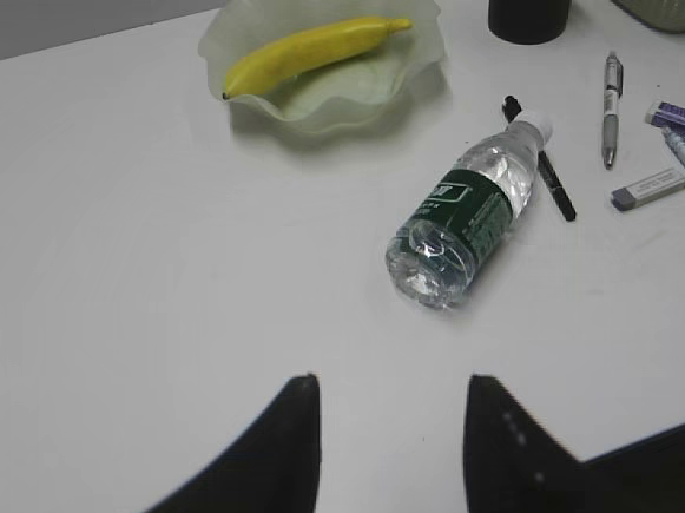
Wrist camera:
**distance camera the bottle @ (466, 218)
Answer in cm.**
36.2

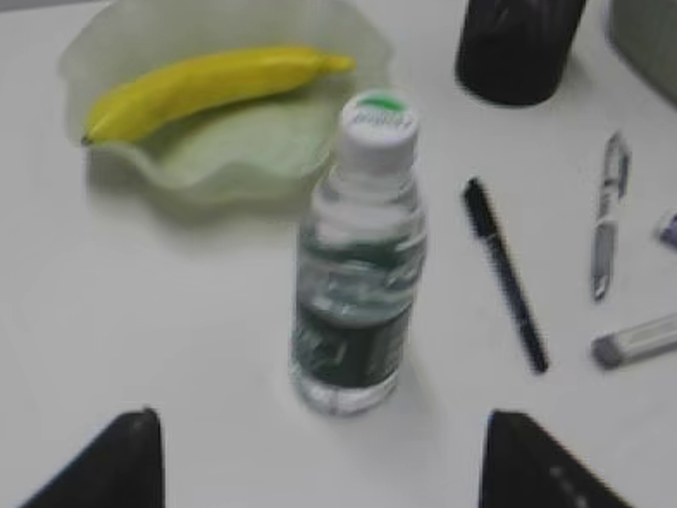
**distance camera the bottle @ (357, 286)
Answer in cm.**
36.0

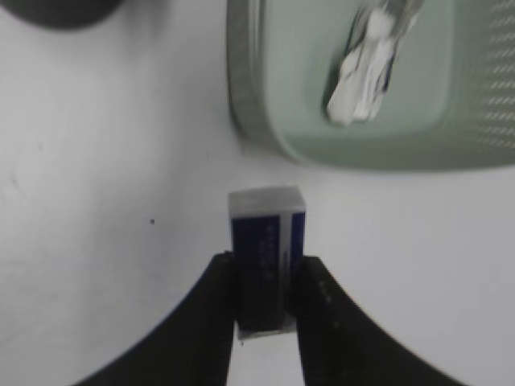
**distance camera the eraser @ (265, 242)
Answer in cm.**
10.5

